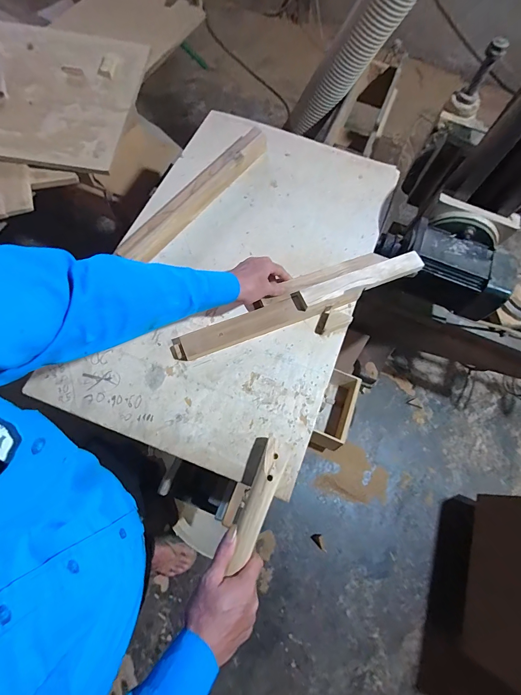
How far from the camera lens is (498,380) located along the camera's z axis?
1.518 meters

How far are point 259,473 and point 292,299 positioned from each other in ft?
1.073

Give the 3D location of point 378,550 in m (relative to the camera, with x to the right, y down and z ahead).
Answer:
(0.460, 0.793, 1.296)

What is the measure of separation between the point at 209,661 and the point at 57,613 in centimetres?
24.4

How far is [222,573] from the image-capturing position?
0.462m

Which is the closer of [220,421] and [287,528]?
[220,421]

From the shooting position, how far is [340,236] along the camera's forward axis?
73.8 centimetres

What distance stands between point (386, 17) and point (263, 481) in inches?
46.07

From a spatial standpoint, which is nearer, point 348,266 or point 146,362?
point 146,362

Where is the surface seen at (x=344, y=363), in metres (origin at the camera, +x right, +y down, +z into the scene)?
(0.345, 0.066, 1.366)

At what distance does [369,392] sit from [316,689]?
42.80 inches

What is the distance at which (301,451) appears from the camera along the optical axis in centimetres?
58.1

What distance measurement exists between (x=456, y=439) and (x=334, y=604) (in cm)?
84.6

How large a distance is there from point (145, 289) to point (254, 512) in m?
0.369

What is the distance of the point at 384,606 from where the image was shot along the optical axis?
48.46 inches

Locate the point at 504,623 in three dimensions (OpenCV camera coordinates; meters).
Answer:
(0.770, 0.870, 1.050)

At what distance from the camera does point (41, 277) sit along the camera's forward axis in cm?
31.1

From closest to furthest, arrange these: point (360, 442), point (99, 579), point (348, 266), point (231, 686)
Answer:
point (99, 579), point (348, 266), point (231, 686), point (360, 442)

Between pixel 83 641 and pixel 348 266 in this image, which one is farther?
pixel 348 266

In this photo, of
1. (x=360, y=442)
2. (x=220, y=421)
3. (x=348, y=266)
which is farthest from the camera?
(x=360, y=442)

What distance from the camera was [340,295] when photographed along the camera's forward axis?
2.133ft

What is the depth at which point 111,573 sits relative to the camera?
1.159 ft

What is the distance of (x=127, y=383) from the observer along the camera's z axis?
23.69 inches
